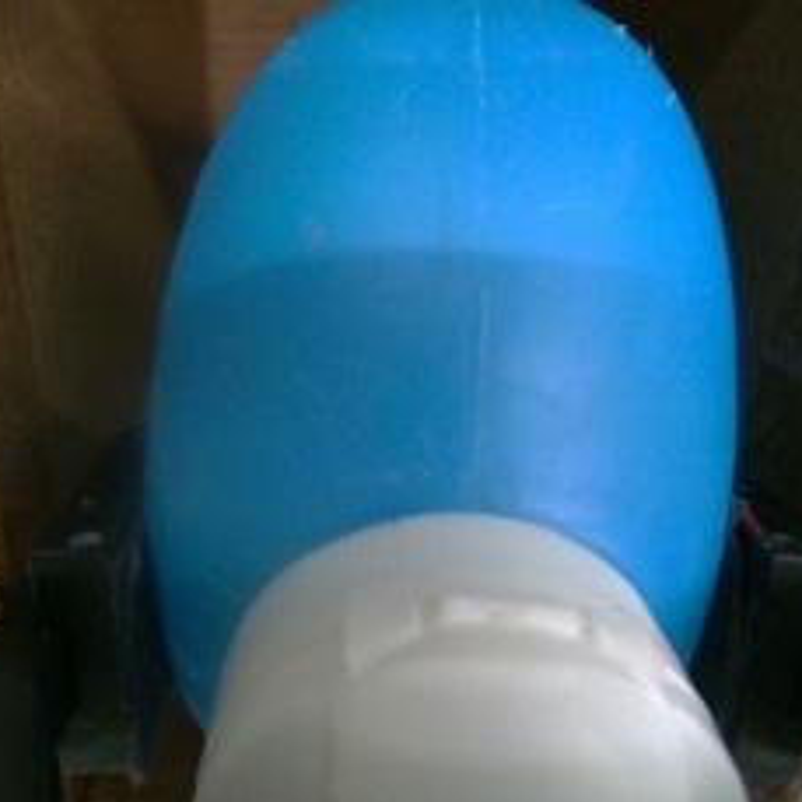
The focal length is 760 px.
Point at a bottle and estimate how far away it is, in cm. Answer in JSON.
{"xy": [443, 446], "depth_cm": 6.6}
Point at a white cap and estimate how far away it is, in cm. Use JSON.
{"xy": [457, 698], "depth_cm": 5.2}
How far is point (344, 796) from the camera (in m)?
0.050
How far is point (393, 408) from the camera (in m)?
0.067
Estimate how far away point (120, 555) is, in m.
0.073
